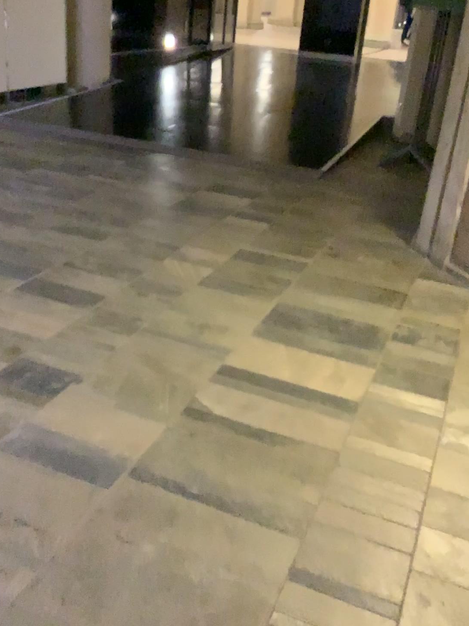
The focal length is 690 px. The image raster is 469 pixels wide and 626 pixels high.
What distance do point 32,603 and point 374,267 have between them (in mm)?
2969

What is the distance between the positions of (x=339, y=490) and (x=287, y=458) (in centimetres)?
22

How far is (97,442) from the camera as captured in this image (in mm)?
2388

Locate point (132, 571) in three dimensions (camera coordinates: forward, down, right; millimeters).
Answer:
(1886, 701, -277)

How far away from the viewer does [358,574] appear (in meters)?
1.96

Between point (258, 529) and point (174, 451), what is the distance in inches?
17.5

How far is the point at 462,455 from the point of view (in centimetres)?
254

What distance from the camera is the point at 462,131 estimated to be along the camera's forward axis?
393cm

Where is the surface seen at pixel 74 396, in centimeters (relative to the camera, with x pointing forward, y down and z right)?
(263, 32, -61)

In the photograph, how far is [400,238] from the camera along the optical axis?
4.71 metres

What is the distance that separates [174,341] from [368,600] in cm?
152

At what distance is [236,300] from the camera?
360cm

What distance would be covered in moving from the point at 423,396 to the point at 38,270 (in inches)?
82.3

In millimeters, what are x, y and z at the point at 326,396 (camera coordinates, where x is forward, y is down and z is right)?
(2813, 337, 369)

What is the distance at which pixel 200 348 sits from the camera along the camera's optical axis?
10.1ft

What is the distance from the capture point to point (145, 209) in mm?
4847

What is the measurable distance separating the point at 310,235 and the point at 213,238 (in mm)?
677

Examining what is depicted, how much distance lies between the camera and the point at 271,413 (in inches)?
105
